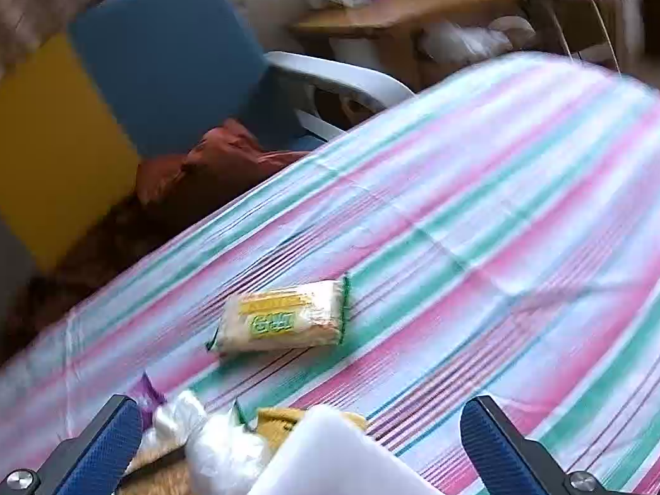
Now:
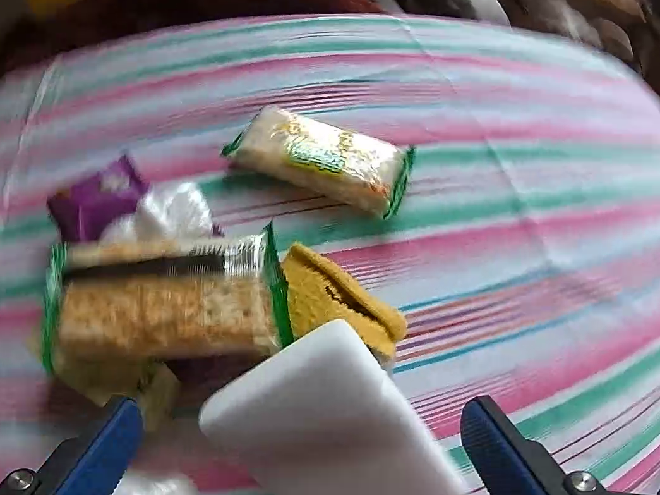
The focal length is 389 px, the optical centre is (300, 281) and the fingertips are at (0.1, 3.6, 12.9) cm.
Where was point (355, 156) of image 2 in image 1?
[301, 307]
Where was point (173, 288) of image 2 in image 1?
[184, 469]
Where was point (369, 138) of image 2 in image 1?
[311, 284]
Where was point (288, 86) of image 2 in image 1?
[244, 269]
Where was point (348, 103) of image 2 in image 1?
[292, 260]
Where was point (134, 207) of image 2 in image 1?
[151, 420]
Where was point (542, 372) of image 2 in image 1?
[533, 397]
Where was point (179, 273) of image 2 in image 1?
[185, 457]
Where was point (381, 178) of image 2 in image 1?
[327, 314]
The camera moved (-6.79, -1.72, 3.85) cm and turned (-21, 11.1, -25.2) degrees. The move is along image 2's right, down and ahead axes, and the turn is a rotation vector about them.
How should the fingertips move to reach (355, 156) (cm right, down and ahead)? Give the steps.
Same point in image 1: (301, 307)
Lens distortion: small
Without the rotation = (301, 307) rotated by (21, -11.1, 25.2) degrees = (245, 145)
Shift in x = 245 − 355 = -110 px
Pixels from centre = 245 − 300 = -55 px
Depth = (focal length × move right − pixels from centre × move ahead) / shift = (389 × (-6.79) − (-55) × 3.85) / (-110) = (-2641.31 − (-211.75)) / (-110) = -2429.56 / (-110) = 22.1 cm
Right of the camera ≈ 3.3 cm
Down from the camera ≈ -7.4 cm
Offset = (right, down, depth) − fingertips = (3.3, -7.4, 22.1) − (0.1, 3.6, 12.9) = (3.2, -11.0, 9.2) cm
If I closed now, would that point be between the fingertips? no
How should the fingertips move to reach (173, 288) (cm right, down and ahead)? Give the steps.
Same point in image 1: (184, 469)
Lens distortion: too large to triangulate
Depth ≈ 14.5 cm
Right of the camera ≈ -4.9 cm
Down from the camera ≈ 0.3 cm
Offset = (right, down, depth) − fingertips = (-4.9, 0.3, 14.5) − (0.1, 3.6, 12.9) = (-5.0, -3.3, 1.6) cm
If I closed now, would that point be between the fingertips? no
